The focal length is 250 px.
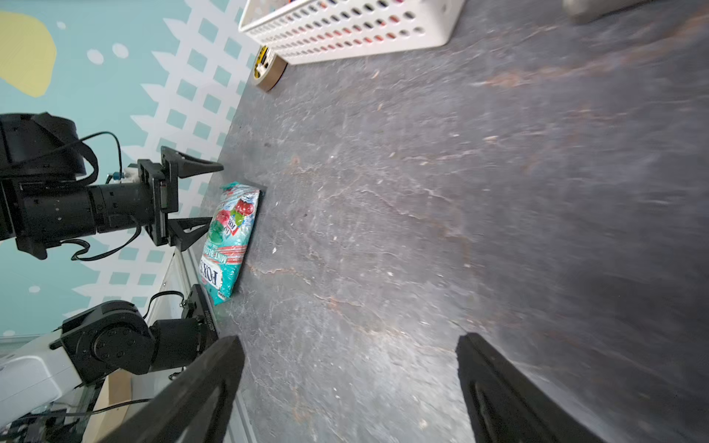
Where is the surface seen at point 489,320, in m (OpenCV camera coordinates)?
(0.082, 0.058, 0.145)

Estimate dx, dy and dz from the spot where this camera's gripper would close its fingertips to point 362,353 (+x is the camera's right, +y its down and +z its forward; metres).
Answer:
(0.010, 0.052, 0.101)

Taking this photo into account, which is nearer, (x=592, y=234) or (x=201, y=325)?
(x=592, y=234)

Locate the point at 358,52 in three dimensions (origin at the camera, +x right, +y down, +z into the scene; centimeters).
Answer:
(1.1, -16.4, 26.9)

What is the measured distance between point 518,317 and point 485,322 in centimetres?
1.8

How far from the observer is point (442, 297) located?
166 millimetres

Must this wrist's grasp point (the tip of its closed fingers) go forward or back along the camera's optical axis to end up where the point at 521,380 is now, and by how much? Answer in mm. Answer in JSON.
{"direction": "back", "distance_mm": 26}

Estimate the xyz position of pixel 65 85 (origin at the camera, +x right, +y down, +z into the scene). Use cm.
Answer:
(-47.5, -20.2, 41.4)

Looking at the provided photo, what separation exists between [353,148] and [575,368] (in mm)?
217

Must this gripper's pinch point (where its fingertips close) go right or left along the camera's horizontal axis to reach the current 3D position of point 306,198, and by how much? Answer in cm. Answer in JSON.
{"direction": "left", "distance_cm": 5.0}

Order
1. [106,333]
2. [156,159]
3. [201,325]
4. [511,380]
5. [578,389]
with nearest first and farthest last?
[511,380] < [578,389] < [106,333] < [201,325] < [156,159]

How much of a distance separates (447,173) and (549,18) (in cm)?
10.8

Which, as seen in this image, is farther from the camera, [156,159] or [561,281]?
[156,159]

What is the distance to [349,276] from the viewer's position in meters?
0.222

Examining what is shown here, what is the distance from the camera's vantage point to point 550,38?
6.11 inches

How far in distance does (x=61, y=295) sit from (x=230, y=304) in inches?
17.14

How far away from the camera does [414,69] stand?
0.225 meters

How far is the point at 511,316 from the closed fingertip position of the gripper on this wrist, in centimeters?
10.0

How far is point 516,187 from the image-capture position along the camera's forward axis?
15.0cm

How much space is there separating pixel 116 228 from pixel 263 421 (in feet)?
0.917

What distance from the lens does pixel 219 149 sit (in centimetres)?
59.1

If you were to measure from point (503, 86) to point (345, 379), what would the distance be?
0.774 ft

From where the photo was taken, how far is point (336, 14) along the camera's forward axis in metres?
0.225

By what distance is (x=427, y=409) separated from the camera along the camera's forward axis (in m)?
0.157

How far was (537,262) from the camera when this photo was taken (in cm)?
13.6

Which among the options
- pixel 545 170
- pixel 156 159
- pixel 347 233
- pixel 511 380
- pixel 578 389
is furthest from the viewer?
pixel 156 159

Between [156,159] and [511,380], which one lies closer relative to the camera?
[511,380]
